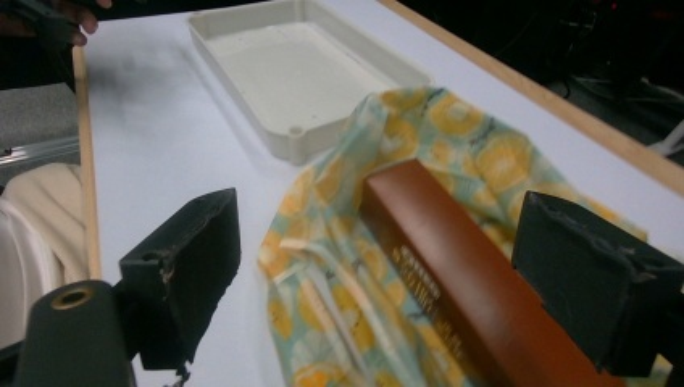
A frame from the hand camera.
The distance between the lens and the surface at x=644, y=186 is 35.7 cm.
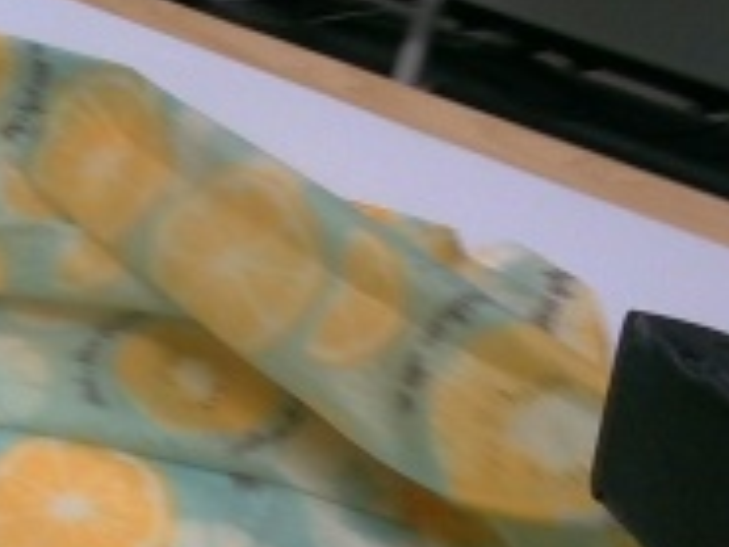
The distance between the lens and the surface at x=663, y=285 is 37.9 cm.
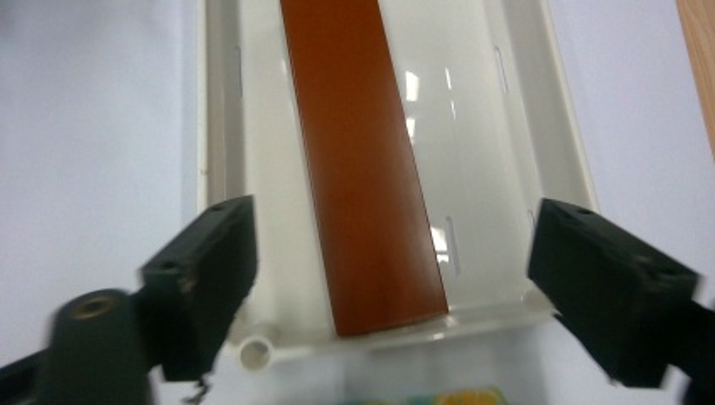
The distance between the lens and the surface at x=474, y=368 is 21.1 cm.
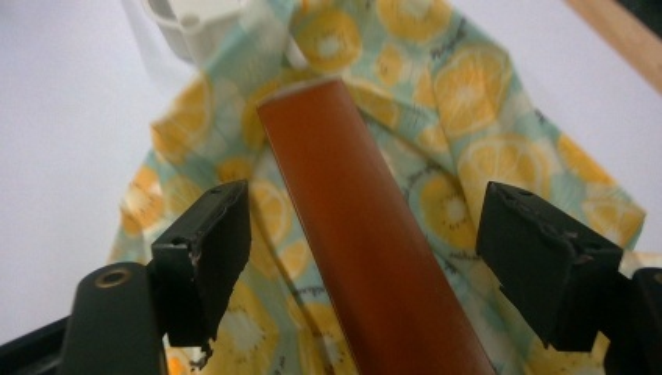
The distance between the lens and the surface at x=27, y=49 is 25.2 cm.
